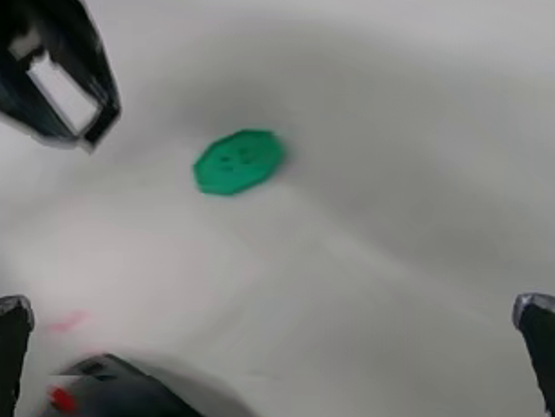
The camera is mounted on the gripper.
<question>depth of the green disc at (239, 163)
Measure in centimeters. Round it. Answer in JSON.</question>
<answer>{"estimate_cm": 35}</answer>
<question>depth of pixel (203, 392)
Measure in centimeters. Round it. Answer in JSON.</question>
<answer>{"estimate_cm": 26}</answer>
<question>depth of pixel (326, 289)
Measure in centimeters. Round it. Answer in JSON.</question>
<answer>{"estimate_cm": 28}</answer>
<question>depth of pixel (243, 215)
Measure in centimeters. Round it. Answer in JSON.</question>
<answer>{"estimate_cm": 33}</answer>
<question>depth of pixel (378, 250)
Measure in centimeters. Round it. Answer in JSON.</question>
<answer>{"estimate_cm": 29}</answer>
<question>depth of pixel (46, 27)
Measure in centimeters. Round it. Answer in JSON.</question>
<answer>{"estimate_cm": 23}</answer>
